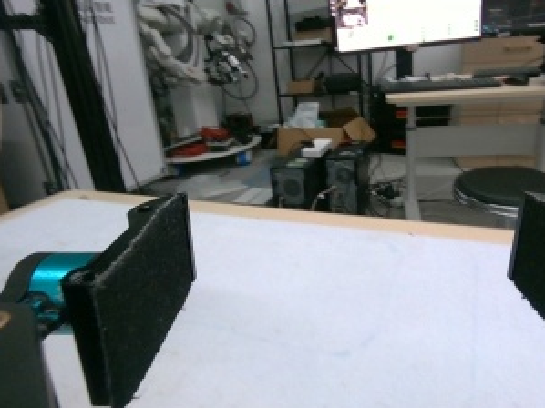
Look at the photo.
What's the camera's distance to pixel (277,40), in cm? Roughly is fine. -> 343 cm, roughly.
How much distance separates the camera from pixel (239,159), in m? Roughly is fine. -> 3.16 m, roughly.
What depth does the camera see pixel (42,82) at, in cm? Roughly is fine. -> That's 151 cm.
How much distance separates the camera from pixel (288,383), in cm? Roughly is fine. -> Close to 27 cm.
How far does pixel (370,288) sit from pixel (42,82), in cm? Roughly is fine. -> I'd say 156 cm.
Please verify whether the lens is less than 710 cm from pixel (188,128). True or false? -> true
